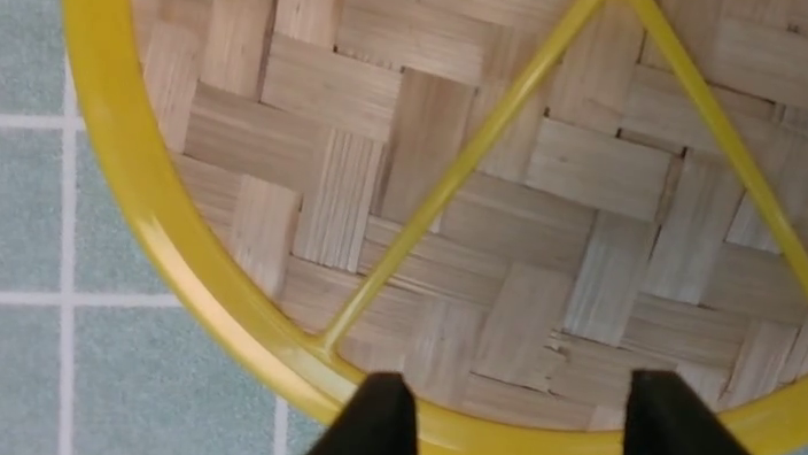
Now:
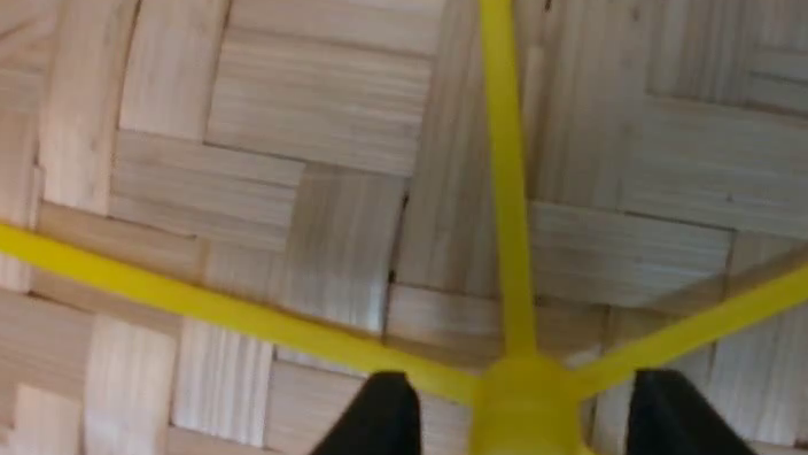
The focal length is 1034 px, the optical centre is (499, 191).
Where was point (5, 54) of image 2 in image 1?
out of view
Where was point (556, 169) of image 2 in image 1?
out of view
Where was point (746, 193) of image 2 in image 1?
out of view
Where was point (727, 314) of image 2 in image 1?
out of view
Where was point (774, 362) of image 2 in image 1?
out of view
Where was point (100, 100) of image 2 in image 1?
out of view
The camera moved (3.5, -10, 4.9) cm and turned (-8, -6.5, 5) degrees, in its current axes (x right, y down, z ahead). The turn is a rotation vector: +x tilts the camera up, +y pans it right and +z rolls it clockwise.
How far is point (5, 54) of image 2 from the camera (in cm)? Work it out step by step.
Same point in image 1: out of view, so can't triangulate
Depth by eye ≈ 14.9 cm
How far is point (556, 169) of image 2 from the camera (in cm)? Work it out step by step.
Same point in image 1: out of view, so can't triangulate
Depth by eye ≈ 13.6 cm
